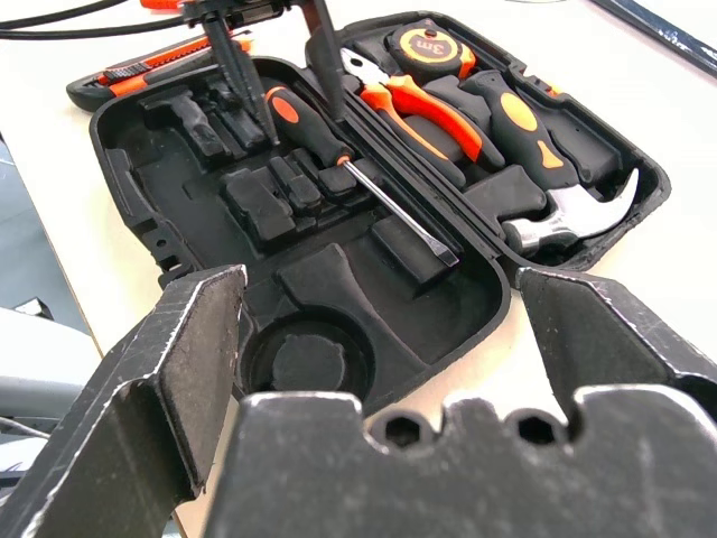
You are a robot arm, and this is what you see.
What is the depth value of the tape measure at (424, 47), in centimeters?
33.1 centimeters
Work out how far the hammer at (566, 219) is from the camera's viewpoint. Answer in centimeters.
25.2 centimeters
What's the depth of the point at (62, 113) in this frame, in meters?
0.307 meters
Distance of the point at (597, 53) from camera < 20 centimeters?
nope
